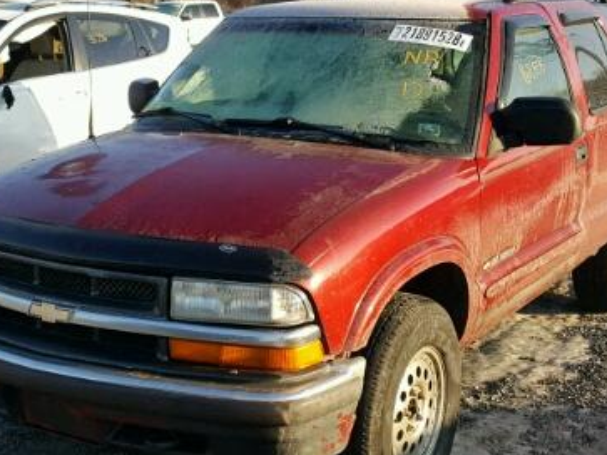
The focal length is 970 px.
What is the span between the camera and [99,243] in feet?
10.1

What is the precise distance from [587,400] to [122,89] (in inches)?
189

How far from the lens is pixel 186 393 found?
2932 millimetres

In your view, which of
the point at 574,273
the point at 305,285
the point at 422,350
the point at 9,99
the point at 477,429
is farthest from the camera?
the point at 9,99

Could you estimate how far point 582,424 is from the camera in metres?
4.37

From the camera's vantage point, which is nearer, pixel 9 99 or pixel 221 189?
pixel 221 189

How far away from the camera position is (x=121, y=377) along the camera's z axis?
300cm

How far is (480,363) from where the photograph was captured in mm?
5063

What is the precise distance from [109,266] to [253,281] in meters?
0.47

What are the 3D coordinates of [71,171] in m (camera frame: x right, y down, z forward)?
(-0.89, -0.21, 3.69)

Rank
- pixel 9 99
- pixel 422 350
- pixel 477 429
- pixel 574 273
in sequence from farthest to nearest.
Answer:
pixel 9 99 > pixel 574 273 > pixel 477 429 > pixel 422 350

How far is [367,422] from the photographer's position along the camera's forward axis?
319 cm

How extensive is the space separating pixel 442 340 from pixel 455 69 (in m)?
1.22

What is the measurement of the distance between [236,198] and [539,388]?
2188 mm

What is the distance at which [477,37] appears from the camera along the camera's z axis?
13.8ft

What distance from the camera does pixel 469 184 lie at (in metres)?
3.77

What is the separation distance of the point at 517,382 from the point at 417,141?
1558 mm

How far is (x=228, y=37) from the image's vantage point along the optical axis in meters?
4.75

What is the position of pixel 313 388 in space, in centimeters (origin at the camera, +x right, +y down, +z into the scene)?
(3, 49, 295)

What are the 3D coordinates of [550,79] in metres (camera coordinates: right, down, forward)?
(1.18, -0.71, 4.67)

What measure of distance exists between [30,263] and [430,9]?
7.20 feet

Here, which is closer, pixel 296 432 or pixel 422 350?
pixel 296 432
